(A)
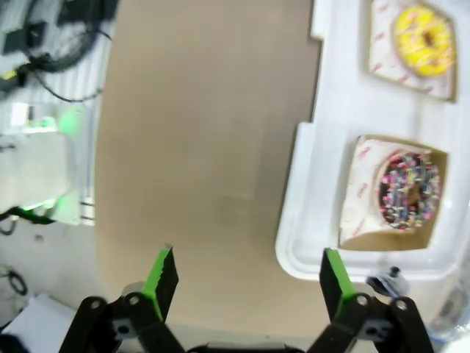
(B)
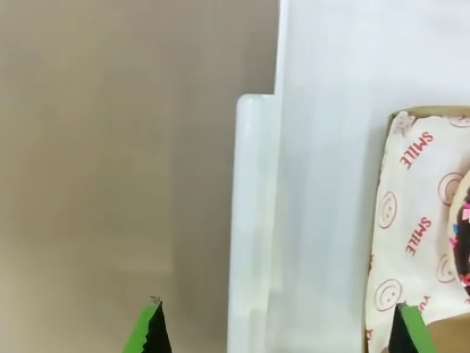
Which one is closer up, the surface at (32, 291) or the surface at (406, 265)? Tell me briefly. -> The surface at (406, 265) sits closer.
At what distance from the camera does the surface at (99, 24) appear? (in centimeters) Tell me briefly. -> That's 19.4 centimeters.
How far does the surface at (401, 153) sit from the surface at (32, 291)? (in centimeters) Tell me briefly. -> About 22.8 centimeters, straight-line.
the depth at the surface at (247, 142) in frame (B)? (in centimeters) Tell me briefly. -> Depth: 17.5 centimeters.
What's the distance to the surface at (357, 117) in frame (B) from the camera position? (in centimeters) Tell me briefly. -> Depth: 18.7 centimeters.
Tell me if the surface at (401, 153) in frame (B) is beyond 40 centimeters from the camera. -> Nope
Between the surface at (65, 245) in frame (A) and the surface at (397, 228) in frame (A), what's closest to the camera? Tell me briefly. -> Looks like the surface at (397, 228) in frame (A).
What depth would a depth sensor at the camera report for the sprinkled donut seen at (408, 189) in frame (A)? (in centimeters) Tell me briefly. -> 26.4 centimeters, roughly.
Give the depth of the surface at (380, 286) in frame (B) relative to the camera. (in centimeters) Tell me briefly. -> Looks like 18.9 centimeters.
